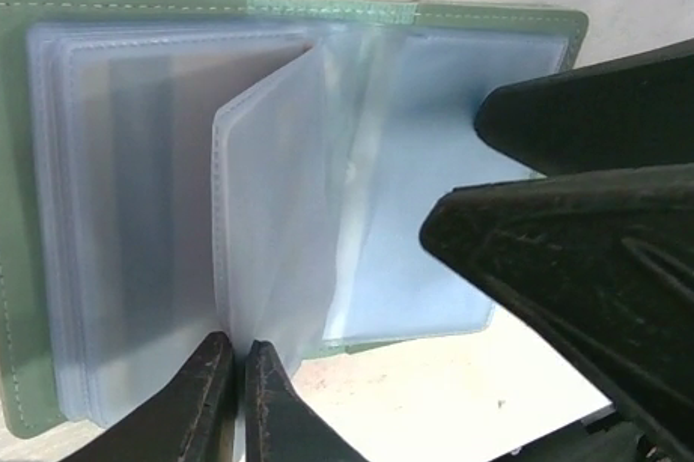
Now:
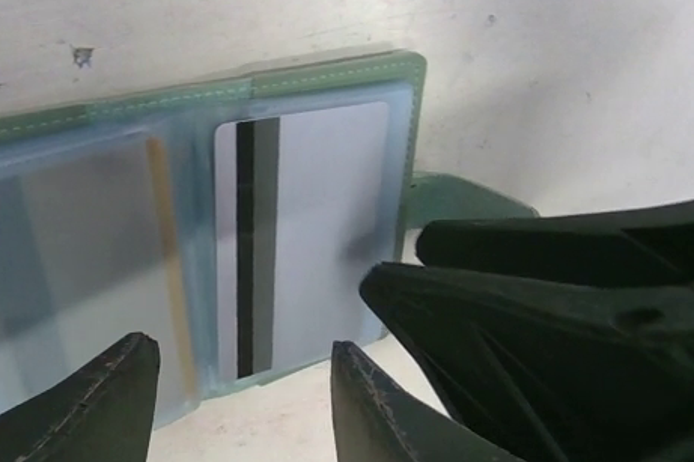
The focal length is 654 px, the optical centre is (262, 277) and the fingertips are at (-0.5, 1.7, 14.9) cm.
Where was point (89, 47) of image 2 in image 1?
out of view
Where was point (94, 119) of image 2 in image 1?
[251, 14]
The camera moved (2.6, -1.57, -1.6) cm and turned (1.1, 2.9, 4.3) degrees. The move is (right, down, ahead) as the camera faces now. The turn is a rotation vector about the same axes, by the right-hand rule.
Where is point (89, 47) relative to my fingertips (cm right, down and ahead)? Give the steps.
In image 1: out of view, so can't triangulate
Depth ≈ 15.0 cm
Right of the camera = (x - centre x) * depth / focal length = (89 - 262) * 15.0 / 654 = -4.0 cm
Down from the camera = (y - centre y) * depth / focal length = (47 - 277) * 15.0 / 654 = -5.3 cm
Offset = (right, down, depth) - fingertips = (-4.0, -5.3, 15.0) - (-0.5, 1.7, 14.9) = (-3.5, -7.0, 0.1) cm
Is that point where the fingertips would close? no
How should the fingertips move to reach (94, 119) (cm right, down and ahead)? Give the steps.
In image 1: (251, 14)
Lens distortion: small
With the camera's turn undone = (251, 14) rotated by (-1.1, -2.9, -4.3) degrees = (199, 31)
Shift in x = 199 - 94 = 105 px
Pixels from centre = 199 - 262 = -63 px
Depth = (focal length * move right - pixels from centre * move ahead) / shift = (654 * 2.6 - (-63) * (-1.6)) / 105 = (1700.4 - 100.8) / 105 = 1599.6 / 105 = 15.2 cm
Right of the camera = (x - centre x) * depth / focal length = (94 - 262) * 15.2 / 654 = -3.9 cm
Down from the camera = (y - centre y) * depth / focal length = (119 - 277) * 15.2 / 654 = -3.7 cm
Offset = (right, down, depth) - fingertips = (-3.9, -3.7, 15.2) - (-0.5, 1.7, 14.9) = (-3.4, -5.4, 0.3) cm
Is that point where the fingertips would close? no
